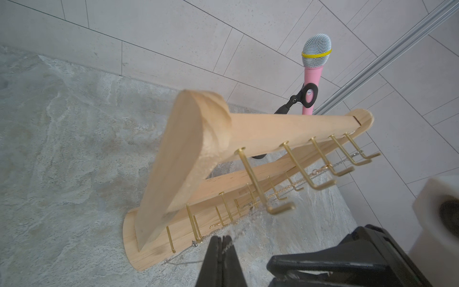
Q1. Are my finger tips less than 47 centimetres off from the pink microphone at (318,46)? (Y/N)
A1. Y.

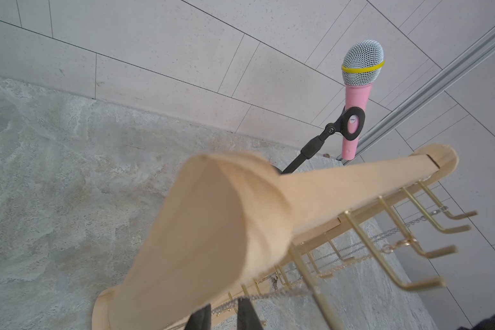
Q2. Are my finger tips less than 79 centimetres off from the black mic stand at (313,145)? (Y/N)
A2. Y.

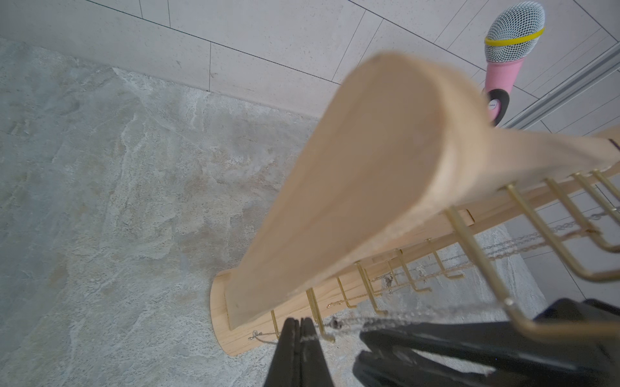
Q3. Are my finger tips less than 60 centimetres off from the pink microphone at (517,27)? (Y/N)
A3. Y.

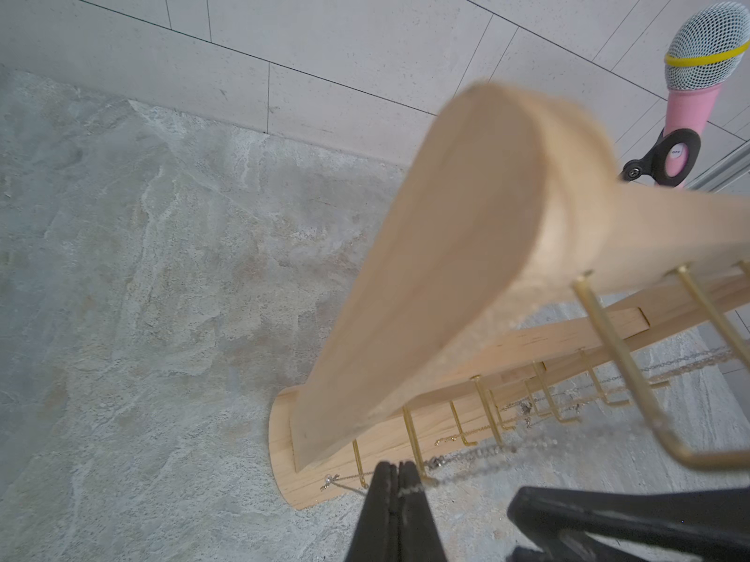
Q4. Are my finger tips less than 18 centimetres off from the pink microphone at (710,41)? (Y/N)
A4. N.

